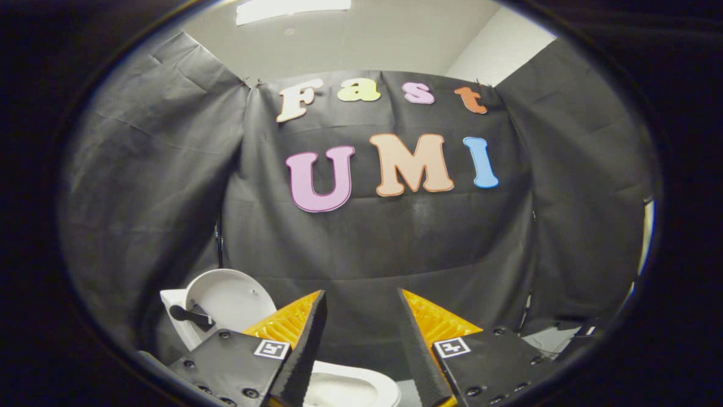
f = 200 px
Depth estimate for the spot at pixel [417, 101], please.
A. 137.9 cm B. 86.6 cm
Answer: B
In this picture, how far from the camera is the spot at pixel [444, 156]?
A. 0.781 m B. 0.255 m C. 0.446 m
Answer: A
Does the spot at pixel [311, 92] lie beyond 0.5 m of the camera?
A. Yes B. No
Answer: A
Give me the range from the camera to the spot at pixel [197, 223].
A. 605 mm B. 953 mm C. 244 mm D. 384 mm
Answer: A
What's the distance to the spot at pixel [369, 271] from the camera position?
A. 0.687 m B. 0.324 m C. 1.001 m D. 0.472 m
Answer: A
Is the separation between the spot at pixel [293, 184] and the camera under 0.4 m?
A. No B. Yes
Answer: A
